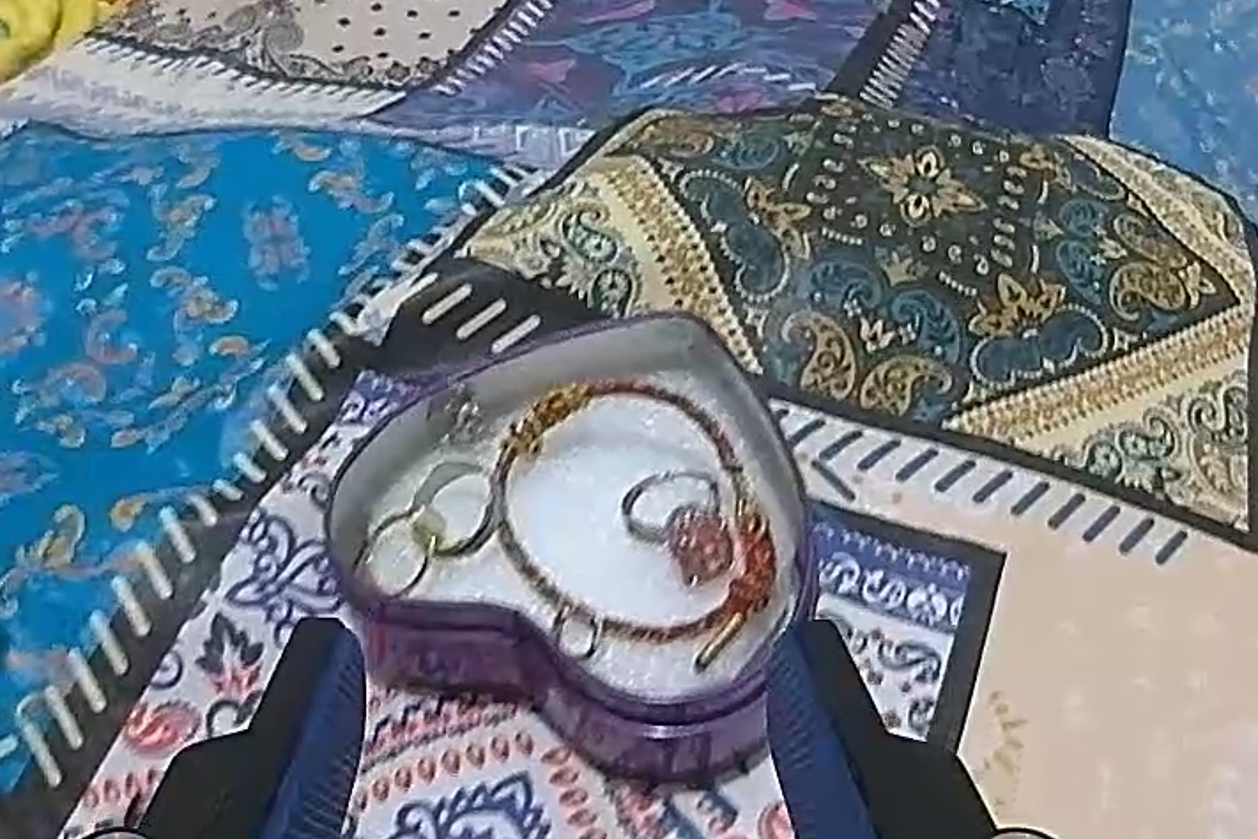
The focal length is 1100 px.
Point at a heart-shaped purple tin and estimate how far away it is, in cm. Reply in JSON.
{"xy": [588, 700], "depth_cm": 19.7}
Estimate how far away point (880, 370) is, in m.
0.29
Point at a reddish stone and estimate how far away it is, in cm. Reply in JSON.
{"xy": [692, 533], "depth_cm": 22.2}
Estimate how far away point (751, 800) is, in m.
0.20
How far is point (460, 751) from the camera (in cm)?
21.4
